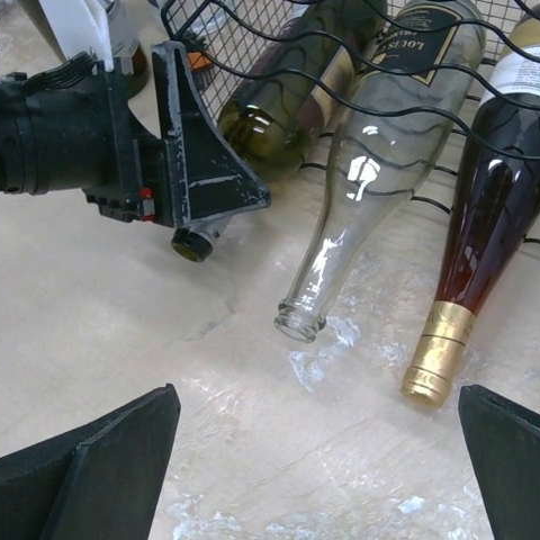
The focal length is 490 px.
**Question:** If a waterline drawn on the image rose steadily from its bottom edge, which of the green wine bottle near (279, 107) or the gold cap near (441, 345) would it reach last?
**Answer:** the green wine bottle

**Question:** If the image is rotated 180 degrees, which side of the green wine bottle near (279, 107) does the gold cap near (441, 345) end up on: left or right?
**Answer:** left

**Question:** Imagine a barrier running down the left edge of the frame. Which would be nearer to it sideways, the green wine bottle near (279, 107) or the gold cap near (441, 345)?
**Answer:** the green wine bottle

